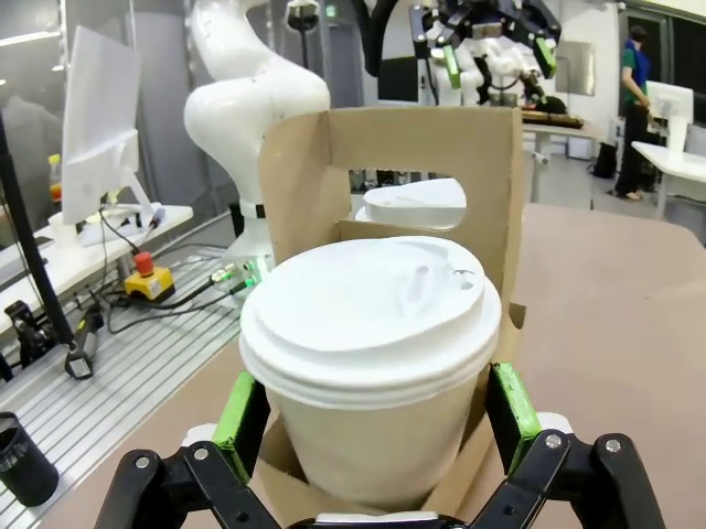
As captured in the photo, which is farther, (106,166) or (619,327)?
(106,166)

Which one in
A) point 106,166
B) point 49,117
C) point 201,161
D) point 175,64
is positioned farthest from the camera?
point 201,161

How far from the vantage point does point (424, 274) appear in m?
0.116

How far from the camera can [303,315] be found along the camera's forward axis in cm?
10.4

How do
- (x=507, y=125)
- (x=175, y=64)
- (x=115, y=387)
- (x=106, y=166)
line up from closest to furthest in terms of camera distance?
(x=507, y=125) < (x=115, y=387) < (x=106, y=166) < (x=175, y=64)

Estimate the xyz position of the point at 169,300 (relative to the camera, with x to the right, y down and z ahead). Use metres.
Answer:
(-0.378, 0.055, 0.771)

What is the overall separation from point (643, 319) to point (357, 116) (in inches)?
15.47

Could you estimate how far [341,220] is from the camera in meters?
0.214

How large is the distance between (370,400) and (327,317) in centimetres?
2.4

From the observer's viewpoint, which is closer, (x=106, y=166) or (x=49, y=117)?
(x=106, y=166)

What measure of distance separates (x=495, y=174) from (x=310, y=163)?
0.084 m

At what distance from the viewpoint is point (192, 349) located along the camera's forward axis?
0.631 meters

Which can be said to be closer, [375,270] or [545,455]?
[545,455]

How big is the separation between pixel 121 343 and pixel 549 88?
6.112 m

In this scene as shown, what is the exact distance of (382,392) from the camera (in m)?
0.090

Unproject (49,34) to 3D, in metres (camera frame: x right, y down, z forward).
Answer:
(-1.969, -1.551, 1.711)

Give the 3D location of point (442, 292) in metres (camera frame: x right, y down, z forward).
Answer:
(0.024, 0.005, 0.106)

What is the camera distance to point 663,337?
0.329 meters

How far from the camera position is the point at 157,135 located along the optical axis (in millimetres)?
2933

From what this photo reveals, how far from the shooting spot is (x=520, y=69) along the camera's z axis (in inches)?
66.71

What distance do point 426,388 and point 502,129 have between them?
116 mm

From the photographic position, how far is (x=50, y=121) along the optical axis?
195.6cm

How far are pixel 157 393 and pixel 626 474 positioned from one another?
60.2 cm
